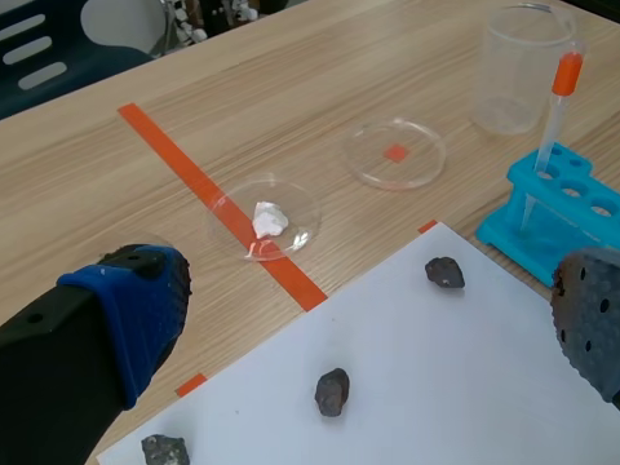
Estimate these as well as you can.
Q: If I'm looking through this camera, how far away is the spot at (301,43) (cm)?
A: 61.3 cm.
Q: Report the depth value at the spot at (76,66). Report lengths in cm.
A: 118.2 cm.
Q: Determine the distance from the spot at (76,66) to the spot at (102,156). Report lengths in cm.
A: 82.9 cm.
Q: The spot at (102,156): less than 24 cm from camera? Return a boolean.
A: False
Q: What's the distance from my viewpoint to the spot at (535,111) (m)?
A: 0.472 m.
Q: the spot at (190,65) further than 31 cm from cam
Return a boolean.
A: True
